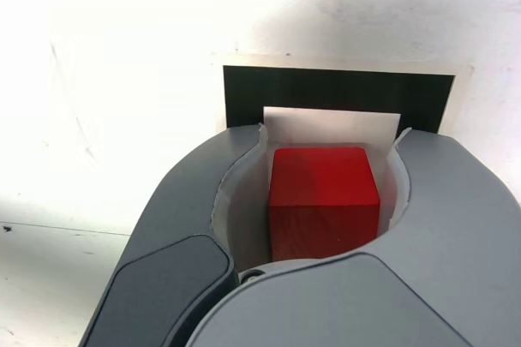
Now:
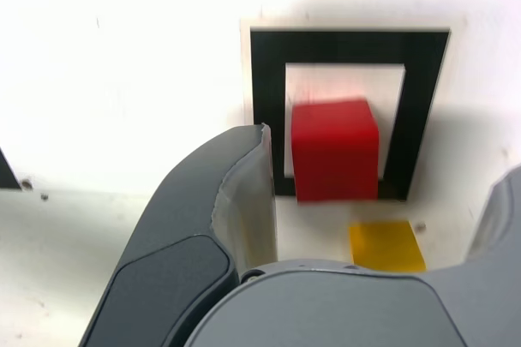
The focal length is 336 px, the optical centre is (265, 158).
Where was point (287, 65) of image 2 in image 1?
[266, 109]
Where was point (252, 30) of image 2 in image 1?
[225, 66]
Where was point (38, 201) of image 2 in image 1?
[2, 234]
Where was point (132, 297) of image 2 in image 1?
on the gripper
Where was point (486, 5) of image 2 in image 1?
[497, 50]
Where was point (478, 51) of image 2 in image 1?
[487, 101]
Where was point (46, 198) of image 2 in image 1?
[9, 230]
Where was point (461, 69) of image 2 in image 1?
[466, 119]
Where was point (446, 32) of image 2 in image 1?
[450, 78]
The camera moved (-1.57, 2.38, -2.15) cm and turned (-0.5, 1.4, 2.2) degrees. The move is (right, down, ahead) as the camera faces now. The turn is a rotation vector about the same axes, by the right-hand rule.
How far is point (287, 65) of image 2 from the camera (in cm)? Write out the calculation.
Match in image 1: (266, 109)
Lens distortion: small
Corrected for the turn = (266, 109) rotated by (0.5, -1.4, -2.2) degrees = (256, 106)
Shift in y = 106 − 65 = 41 px
Pixels from centre = 106 − 158 = -52 px
Depth = (focal length × move down − pixels from centre × move ahead) ÷ shift = (336 × 2.38 − (-52) × (-2.15)) ÷ 41 = (799.68 − 111.8) ÷ 41 = 687.88 ÷ 41 = 16.8 cm
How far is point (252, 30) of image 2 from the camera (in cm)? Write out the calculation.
Match in image 1: (225, 66)
Lens distortion: small
Corrected for the turn = (225, 66) rotated by (0.5, -1.4, -2.2) degrees = (213, 64)
Shift in x = 213 − 252 = -39 px
Pixels from centre = 213 − 265 = -52 px
Depth = (focal length × move right − pixels from centre × move ahead) ÷ shift = (336 × (-1.57) − (-52) × (-2.15)) ÷ (-39) = (-527.52 − 111.8) ÷ (-39) = -639.32 ÷ (-39) = 16.4 cm
